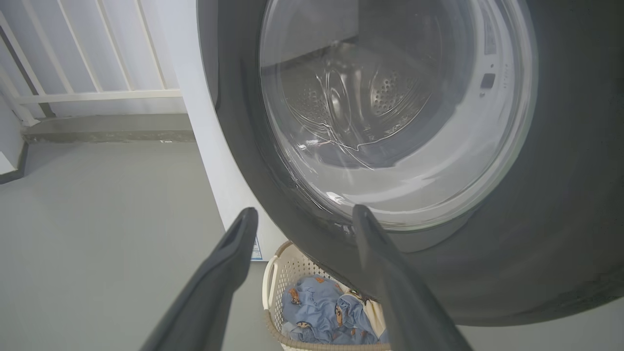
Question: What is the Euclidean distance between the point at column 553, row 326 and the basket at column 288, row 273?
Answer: roughly 23 inches

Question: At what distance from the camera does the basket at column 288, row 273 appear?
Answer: roughly 21 inches

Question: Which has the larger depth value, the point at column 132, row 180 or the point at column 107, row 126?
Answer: the point at column 107, row 126

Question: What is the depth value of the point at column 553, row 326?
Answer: roughly 19 inches

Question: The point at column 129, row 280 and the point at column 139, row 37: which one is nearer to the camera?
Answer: the point at column 129, row 280

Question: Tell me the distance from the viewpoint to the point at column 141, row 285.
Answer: roughly 23 inches

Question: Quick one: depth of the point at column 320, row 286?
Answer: roughly 21 inches

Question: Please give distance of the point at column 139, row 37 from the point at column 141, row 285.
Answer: roughly 39 inches

